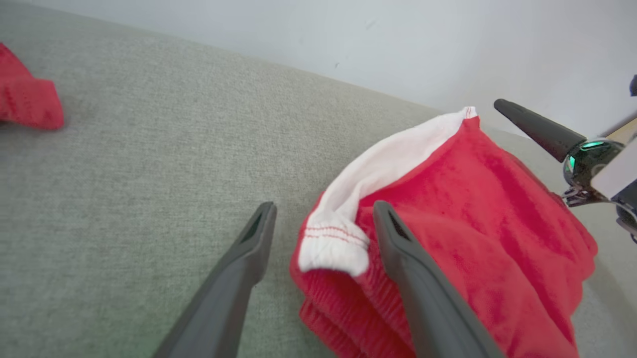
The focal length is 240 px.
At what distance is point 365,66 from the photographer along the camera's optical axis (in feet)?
1.765

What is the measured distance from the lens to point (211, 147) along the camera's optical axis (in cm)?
14.1

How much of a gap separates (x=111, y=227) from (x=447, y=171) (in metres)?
0.207

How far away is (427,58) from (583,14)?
15.35 inches

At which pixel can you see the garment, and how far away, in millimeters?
[472, 198], 177 millimeters

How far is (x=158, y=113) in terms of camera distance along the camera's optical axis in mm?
141

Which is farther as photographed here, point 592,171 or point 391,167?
point 592,171

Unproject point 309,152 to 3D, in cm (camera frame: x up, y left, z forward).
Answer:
(2.6, 0.6, 17.0)

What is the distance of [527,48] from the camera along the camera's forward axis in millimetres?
576

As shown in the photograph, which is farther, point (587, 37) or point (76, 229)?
point (587, 37)

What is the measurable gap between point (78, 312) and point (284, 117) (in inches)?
6.07

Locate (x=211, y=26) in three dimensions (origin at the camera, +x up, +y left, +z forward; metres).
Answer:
(0.284, 0.185, 0.412)

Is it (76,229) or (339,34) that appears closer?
(76,229)

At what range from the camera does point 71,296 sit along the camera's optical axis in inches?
3.15

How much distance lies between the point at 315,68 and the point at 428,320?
54.2cm

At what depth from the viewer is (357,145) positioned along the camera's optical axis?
0.652 feet

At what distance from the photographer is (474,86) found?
0.646m

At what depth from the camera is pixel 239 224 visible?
0.389 feet
